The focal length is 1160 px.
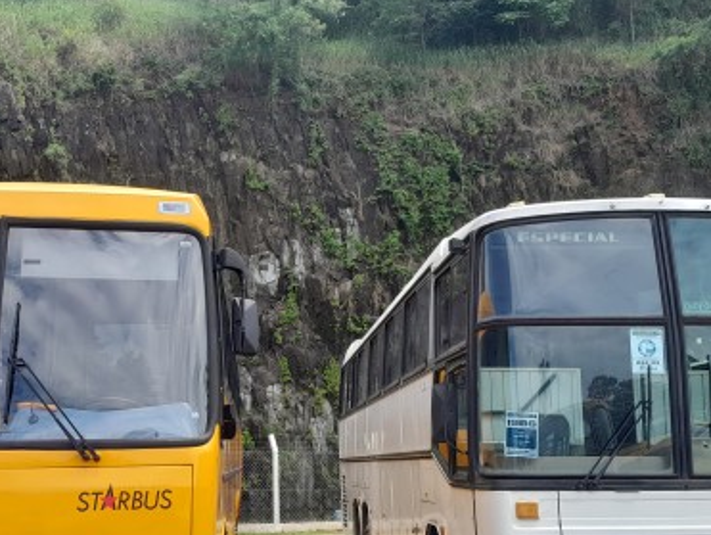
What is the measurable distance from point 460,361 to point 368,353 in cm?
686

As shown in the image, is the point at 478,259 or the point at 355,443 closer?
the point at 478,259

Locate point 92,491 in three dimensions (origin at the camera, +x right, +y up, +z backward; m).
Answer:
(-1.42, -1.21, -6.16)

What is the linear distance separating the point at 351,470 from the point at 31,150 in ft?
55.2

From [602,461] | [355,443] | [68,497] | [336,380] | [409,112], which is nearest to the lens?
[68,497]

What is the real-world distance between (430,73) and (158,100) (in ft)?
29.9

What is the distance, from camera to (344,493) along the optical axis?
18.3 m

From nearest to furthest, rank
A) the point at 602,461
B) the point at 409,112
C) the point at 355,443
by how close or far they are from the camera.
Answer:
the point at 602,461 → the point at 355,443 → the point at 409,112

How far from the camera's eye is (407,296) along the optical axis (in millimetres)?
11048

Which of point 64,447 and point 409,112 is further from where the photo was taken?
point 409,112

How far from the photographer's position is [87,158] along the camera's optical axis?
99.6 ft

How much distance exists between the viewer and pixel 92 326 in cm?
660

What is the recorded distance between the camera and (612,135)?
34.6 m

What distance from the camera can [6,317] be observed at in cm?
650

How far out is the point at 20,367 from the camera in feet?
21.0

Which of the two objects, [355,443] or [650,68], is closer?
[355,443]

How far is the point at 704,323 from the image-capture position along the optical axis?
748 centimetres

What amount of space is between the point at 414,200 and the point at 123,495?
26.5 metres

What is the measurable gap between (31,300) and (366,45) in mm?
31949

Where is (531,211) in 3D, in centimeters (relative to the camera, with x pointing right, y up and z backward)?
(117, 37, -779)

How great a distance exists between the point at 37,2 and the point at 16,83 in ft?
24.7

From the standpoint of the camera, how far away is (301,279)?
30.1 m

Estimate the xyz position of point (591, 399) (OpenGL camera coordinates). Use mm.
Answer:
(1480, -833, -7328)
